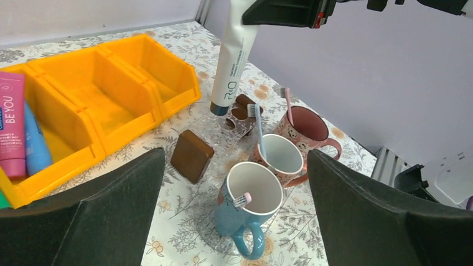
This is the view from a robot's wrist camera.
1. Is the breadth of the blue mug at pixel column 251, row 178 smaller than 0.04 metres?
[A] No [B] Yes
[A]
2. The maroon mug at pixel column 304, row 136 — depth?
[A] 0.458 metres [B] 0.219 metres
[A]
3. For the yellow bin at pixel column 73, row 141 and the white toothpaste tube at pixel column 239, row 32, whose distance to the camera is larger?
[A] the white toothpaste tube [B] the yellow bin
[B]
4. The blue mug at pixel column 251, row 178: how long?
[A] 0.202 metres [B] 0.033 metres [C] 0.111 metres [D] 0.061 metres
[C]
5. How far into the scene is the blue mug at pixel column 251, row 178, counting from the camera?
[A] 0.232 metres [B] 0.395 metres
[B]
